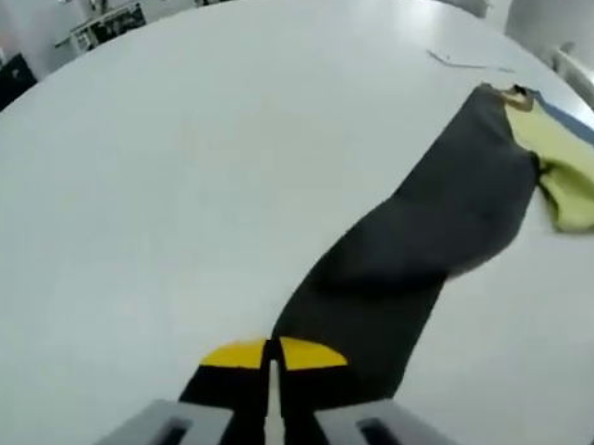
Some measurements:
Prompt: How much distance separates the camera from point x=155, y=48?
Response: 40.6 centimeters

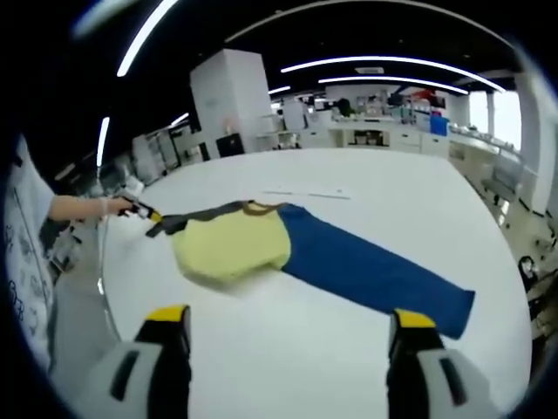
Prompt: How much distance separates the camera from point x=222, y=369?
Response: 17.0 centimeters

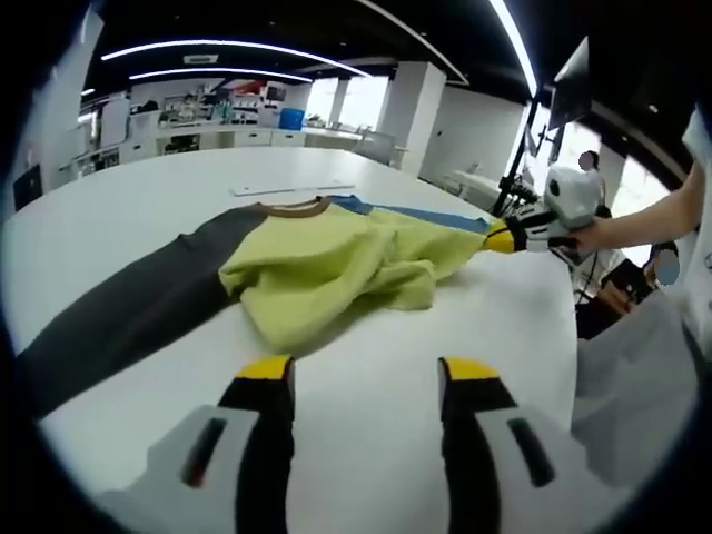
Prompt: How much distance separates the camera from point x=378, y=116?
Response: 483.2 centimeters

